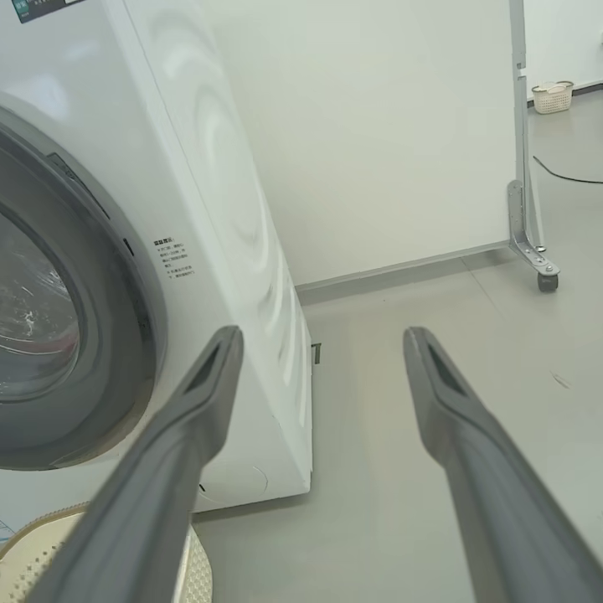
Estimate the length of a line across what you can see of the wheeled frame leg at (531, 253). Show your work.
True size ≈ 25.5 cm
Edges: (507, 195), (548, 291)
Apparent size = √((548 - 507)² + (291 - 195)²) = 104 px
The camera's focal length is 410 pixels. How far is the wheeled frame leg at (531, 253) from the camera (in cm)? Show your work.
Depth = focal length × true size / apparent size = 410 × 25.5 / 104 = 100.5 cm
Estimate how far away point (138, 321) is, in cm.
41.9
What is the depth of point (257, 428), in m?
0.560
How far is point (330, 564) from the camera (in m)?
0.567
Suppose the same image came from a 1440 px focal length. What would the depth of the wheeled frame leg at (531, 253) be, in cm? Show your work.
Depth = focal length × true size / apparent size = 1440 × 25.5 / 104 = 353.1 cm
